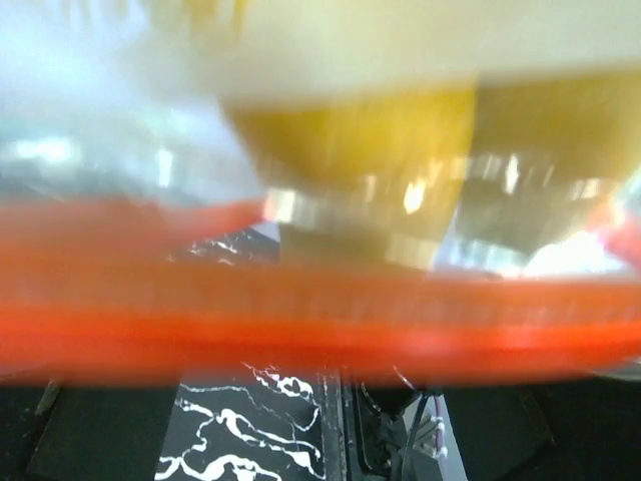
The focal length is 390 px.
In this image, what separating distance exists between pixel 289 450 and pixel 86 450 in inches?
12.26

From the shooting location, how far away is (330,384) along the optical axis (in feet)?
1.48

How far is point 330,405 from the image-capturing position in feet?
1.40

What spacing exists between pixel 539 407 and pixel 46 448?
0.292ft

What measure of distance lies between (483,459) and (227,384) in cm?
31.0

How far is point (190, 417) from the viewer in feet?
1.05

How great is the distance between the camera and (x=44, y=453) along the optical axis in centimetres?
6.8

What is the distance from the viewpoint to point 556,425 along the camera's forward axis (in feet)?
0.22

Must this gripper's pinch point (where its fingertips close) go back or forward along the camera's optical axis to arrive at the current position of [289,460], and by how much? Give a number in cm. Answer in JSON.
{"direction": "forward", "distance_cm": 19.5}

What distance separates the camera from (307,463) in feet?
1.16

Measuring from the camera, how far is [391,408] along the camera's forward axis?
0.44 m

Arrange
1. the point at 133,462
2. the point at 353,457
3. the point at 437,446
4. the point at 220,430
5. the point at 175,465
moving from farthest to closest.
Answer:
the point at 437,446 → the point at 353,457 → the point at 220,430 → the point at 175,465 → the point at 133,462

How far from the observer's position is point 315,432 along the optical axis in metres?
0.39

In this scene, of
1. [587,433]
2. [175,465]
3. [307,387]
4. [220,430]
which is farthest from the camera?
[307,387]

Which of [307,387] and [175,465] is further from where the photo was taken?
[307,387]

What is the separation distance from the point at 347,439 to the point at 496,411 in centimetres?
35.2

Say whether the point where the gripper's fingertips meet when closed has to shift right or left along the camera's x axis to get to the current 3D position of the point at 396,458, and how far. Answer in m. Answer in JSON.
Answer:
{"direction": "right", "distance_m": 0.088}

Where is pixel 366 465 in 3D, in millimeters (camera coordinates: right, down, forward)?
(52, 219, 383)

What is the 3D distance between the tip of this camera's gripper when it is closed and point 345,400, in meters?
0.34

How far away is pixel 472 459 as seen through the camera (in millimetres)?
104

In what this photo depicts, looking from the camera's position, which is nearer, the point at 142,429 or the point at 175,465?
the point at 142,429

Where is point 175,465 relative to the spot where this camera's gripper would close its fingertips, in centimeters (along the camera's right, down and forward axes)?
(-10.0, 14.5, 13.7)

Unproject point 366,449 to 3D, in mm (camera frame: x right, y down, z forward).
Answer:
(54, 211, 399)

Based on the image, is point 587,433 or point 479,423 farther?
point 479,423

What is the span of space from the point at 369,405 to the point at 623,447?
42.2 centimetres

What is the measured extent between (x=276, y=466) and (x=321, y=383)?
0.12 meters

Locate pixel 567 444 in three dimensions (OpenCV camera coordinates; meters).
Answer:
(0.042, 0.034, 0.065)
